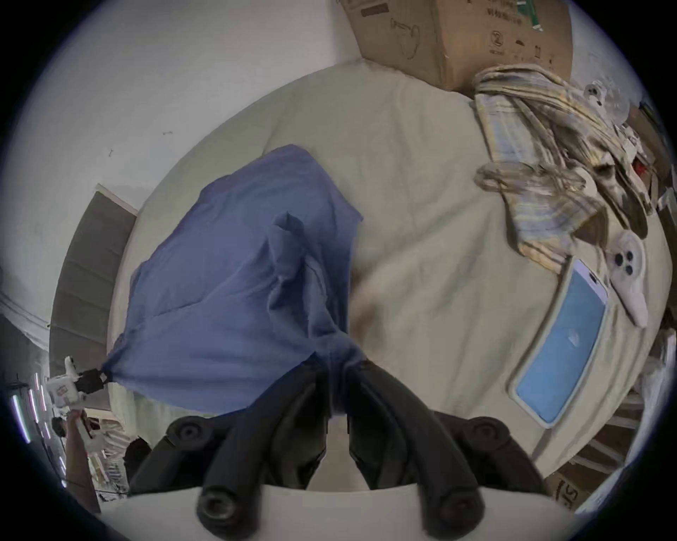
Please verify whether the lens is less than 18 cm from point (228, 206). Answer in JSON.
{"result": false}
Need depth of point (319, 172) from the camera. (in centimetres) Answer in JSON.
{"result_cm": 24.0}
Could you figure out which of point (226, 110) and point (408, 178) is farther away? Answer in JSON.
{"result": "point (226, 110)"}
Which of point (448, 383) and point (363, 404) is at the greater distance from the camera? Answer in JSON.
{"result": "point (448, 383)"}
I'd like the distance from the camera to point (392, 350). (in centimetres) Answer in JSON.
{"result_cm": 14.6}
